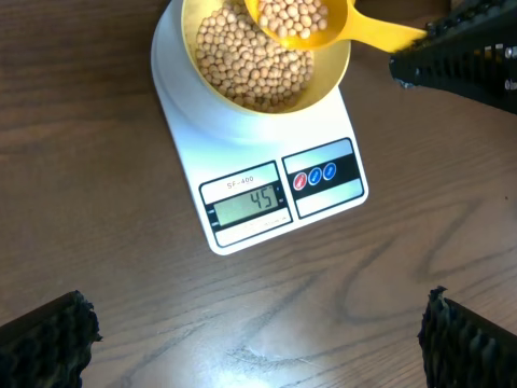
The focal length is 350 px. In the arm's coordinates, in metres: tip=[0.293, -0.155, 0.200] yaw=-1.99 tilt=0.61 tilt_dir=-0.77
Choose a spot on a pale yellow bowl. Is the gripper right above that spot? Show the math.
Pale yellow bowl: pixel (331, 57)
Spot straight below the gripper: (201, 260)
Error right in the picture ≈ 0.087 m
Error up in the picture ≈ 0.156 m
Picture right, in the arm's axes = (cos(yaw), sin(yaw)) = (cos(-1.99), sin(-1.99)) = (-0.407, -0.913)
Picture up, in the arm's axes = (-sin(yaw), cos(yaw)) = (0.913, -0.407)
Move = error right × picture right + error up × picture up = 0.087 × (-0.407, -0.913) + 0.156 × (0.913, -0.407) = (0.107, -0.143) m
Goal = tip + move = (0.293, -0.155) + (0.107, -0.143) = (0.400, -0.298) m
Length of the move = √(0.107² + (-0.143)²) = 0.179 m
Lined up (within 0.02 m)? 0.179 ≥ 0.02, so no
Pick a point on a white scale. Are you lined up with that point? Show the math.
White scale: pixel (274, 168)
Spot straight below the gripper: (201, 260)
Error right in the picture ≈ 0.055 m
Error up in the picture ≈ 0.077 m
Picture right, in the arm's axes = (cos(yaw), sin(yaw)) = (cos(-1.99), sin(-1.99)) = (-0.407, -0.913)
Picture up, in the arm's axes = (-sin(yaw), cos(yaw)) = (0.913, -0.407)
Move = error right × picture right + error up × picture up = 0.055 × (-0.407, -0.913) + 0.077 × (0.913, -0.407) = (0.048, -0.082) m
Goal = tip + move = (0.293, -0.155) + (0.048, -0.082) = (0.341, -0.237) m
Length of the move = √(0.048² + (-0.082)²) = 0.095 m
Lined up (within 0.02 m)? 0.095 ≥ 0.02, so no
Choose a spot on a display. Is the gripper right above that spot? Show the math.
Display: pixel (250, 204)
Spot straight below the gripper: (201, 260)
Error right in the picture ≈ 0.037 m
Error up in the picture ≈ 0.047 m
Picture right, in the arm's axes = (cos(yaw), sin(yaw)) = (cos(-1.99), sin(-1.99)) = (-0.407, -0.913)
Picture up, in the arm's axes = (-sin(yaw), cos(yaw)) = (0.913, -0.407)
Move = error right × picture right + error up × picture up = 0.037 × (-0.407, -0.913) + 0.047 × (0.913, -0.407) = (0.028, -0.053) m
Goal = tip + move = (0.293, -0.155) + (0.028, -0.053) = (0.321, -0.208) m
Length of the move = √(0.028² + (-0.053)²) = 0.060 m
Lined up (within 0.02 m)? 0.060 ≥ 0.02, so no
